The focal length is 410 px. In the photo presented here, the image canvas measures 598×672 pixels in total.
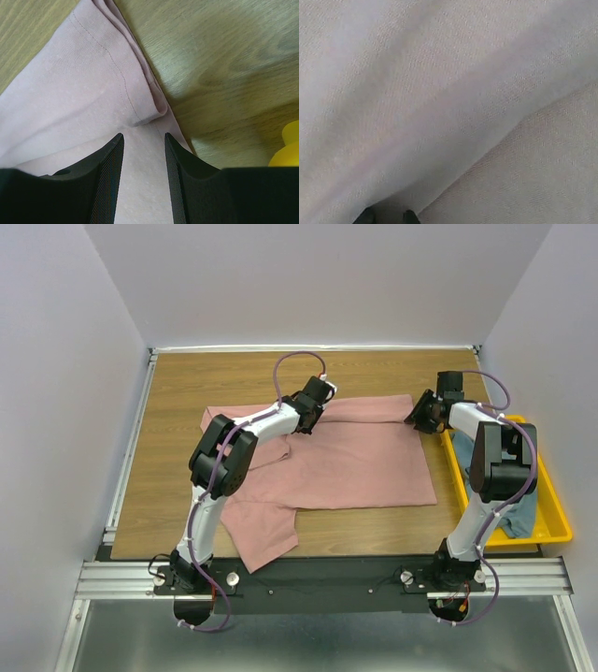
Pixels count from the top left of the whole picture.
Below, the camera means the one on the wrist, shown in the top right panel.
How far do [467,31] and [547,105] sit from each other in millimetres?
35

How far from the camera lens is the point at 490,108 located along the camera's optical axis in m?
0.137

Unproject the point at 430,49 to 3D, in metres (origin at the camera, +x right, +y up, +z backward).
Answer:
(-0.006, 0.020, -0.139)

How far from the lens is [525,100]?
0.442 ft

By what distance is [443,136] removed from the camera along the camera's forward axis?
14.1cm

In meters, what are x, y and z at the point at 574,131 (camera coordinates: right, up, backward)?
(0.040, -0.007, -0.134)

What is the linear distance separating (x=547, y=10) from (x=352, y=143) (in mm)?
79

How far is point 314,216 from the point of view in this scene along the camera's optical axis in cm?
15.4

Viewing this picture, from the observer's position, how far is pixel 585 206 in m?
0.136

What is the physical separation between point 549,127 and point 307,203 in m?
0.095

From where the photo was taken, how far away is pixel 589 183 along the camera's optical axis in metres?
0.135

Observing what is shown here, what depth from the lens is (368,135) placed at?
0.481 feet

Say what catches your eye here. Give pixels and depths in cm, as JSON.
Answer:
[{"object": "pink cloth", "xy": [537, 70], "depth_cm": 13.3}]

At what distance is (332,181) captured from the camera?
151 millimetres

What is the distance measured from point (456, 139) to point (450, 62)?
0.084ft
